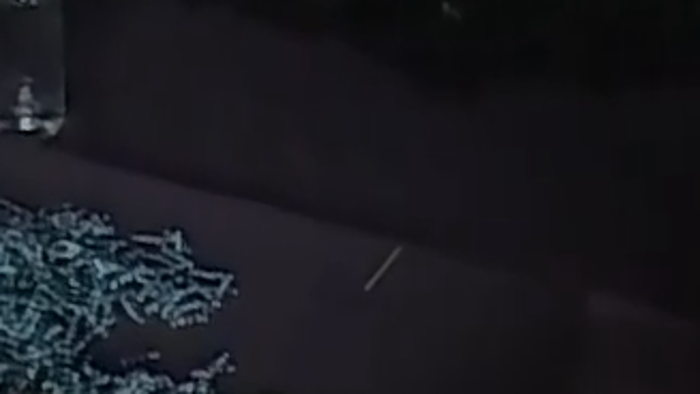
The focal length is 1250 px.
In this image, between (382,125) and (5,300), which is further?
(382,125)

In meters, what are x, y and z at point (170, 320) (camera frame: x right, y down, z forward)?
(-0.089, 0.061, 0.619)

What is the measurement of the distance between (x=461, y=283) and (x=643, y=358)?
98 millimetres

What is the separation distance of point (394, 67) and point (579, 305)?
0.294m

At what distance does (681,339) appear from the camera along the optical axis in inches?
26.96

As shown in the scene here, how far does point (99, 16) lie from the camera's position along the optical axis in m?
0.877

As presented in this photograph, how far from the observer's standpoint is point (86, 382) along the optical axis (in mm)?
553

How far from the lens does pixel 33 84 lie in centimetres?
82.0

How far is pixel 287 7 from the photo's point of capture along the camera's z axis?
3.209 ft

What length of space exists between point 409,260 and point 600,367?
0.110 m

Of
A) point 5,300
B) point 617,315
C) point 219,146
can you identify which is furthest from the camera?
point 219,146

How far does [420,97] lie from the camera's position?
0.923 m

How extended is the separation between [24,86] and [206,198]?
0.594 feet

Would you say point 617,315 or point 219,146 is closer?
point 617,315

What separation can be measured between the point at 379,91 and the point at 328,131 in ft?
0.199

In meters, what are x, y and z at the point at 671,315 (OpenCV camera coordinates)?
(0.165, 0.061, 0.692)

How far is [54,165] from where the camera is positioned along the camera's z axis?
0.734 metres

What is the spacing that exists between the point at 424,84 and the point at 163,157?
0.792ft

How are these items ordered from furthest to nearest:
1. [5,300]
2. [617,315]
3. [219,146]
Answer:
[219,146]
[617,315]
[5,300]

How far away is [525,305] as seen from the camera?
69.1 cm

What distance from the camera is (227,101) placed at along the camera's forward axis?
88.8 centimetres

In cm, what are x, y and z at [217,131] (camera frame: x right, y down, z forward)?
(-9.3, -4.6, 87.4)
